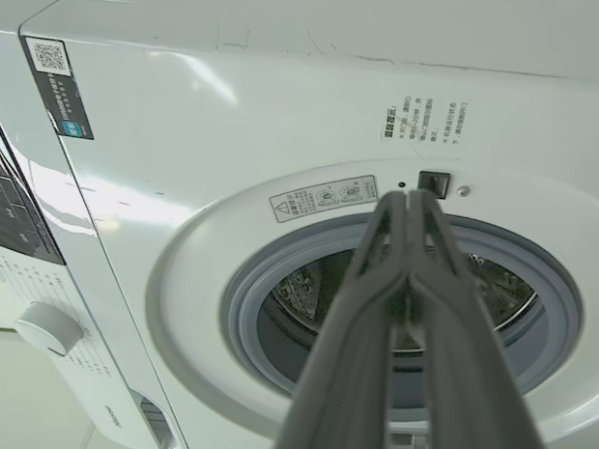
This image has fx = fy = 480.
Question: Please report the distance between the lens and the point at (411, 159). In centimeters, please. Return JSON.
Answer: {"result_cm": 31.5}

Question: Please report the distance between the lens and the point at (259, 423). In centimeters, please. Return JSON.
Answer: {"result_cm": 61.7}

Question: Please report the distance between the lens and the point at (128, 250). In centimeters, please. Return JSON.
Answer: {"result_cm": 40.2}

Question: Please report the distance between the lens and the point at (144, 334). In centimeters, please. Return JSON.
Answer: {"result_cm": 48.7}

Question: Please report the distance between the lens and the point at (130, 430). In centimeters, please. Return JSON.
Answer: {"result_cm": 65.3}

